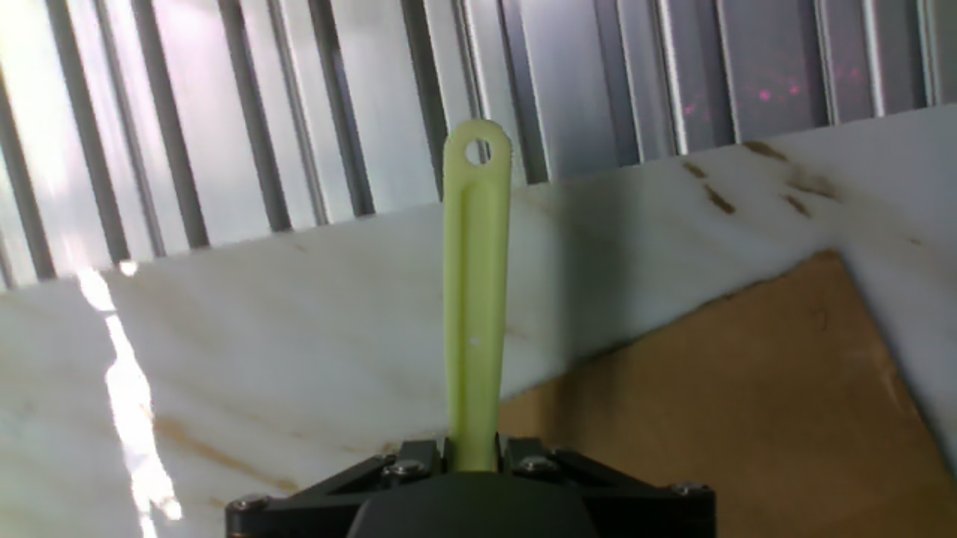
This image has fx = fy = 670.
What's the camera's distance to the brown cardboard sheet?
The depth is 290 millimeters.

